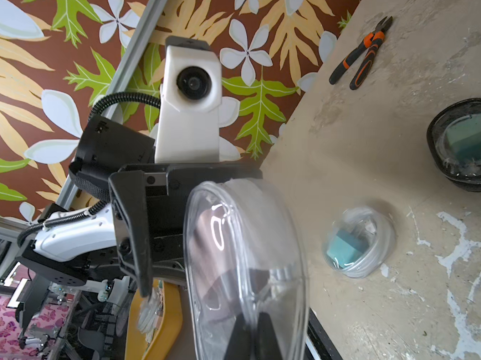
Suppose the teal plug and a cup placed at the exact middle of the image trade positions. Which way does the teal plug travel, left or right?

left

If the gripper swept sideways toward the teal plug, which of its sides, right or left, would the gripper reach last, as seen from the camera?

right

